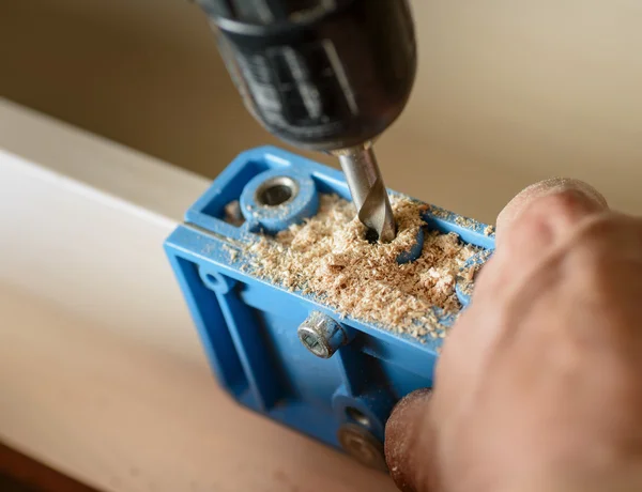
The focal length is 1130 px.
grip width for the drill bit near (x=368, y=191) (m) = 0.007
